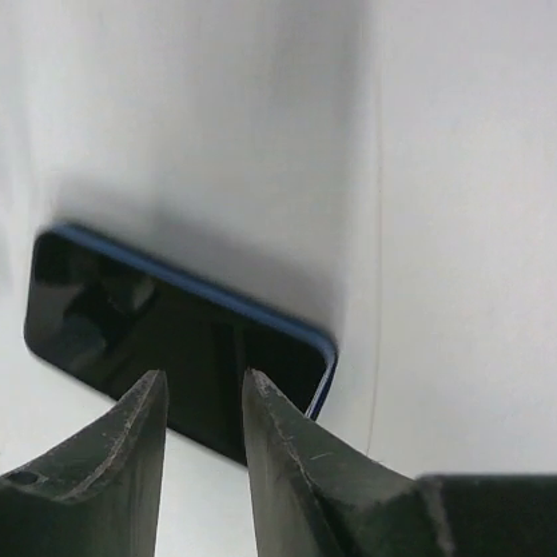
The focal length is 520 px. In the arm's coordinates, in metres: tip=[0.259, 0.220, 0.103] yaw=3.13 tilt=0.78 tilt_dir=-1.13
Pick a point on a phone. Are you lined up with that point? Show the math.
Phone: at (114, 314)
Where the gripper would land if lowered vertically: (275, 320)
Offset right in the picture: about -0.077 m
Offset up in the picture: about -0.002 m
Picture right, in the arm's axes = (cos(yaw), sin(yaw)) = (cos(3.13), sin(3.13)) = (-1.000, 0.012)
Picture up, in the arm's axes = (-sin(yaw), cos(yaw)) = (-0.012, -1.000)
Move = offset right * picture right + offset up * picture up = -0.077 * (-1.000, 0.012) + (-0.002) * (-0.012, -1.000) = (0.077, 0.001) m
New position = tip + move = (0.259, 0.220) + (0.077, 0.001) = (0.336, 0.221) m
Length of the move = sqrt(0.077^2 + 0.001^2) = 0.077 m
Lined up (within 0.02 m)? 0.077 >= 0.02, so no
